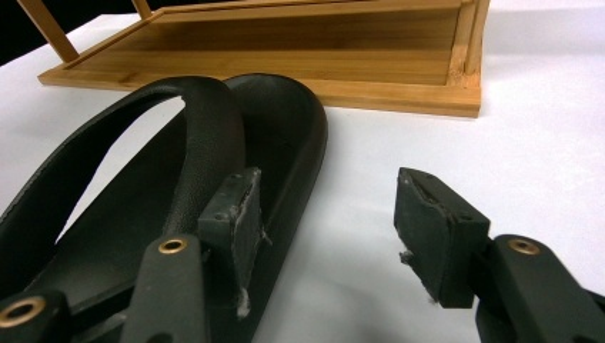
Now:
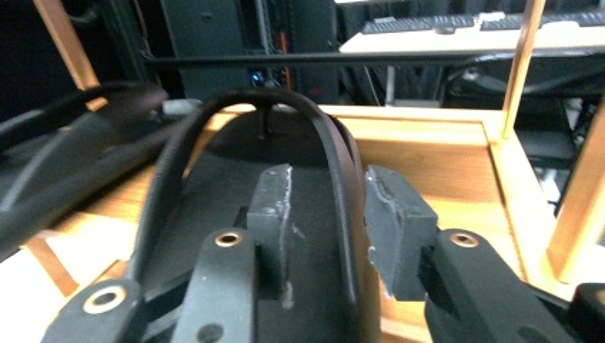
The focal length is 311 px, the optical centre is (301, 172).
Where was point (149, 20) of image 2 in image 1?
out of view
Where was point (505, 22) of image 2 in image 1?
out of view
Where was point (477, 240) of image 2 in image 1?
on the gripper
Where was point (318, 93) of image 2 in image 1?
out of view
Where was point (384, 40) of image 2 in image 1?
out of view
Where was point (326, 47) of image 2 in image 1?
out of view
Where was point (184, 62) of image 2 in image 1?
out of view
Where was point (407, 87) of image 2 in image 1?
out of view
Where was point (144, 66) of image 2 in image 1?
out of view
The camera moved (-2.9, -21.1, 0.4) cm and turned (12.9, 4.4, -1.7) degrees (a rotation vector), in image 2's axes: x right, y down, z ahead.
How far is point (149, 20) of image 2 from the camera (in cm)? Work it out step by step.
Match in image 1: out of view, so can't triangulate
Depth ≈ 128.5 cm
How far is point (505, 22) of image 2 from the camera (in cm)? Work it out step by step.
Match in image 1: out of view, so can't triangulate
Depth ≈ 112.0 cm
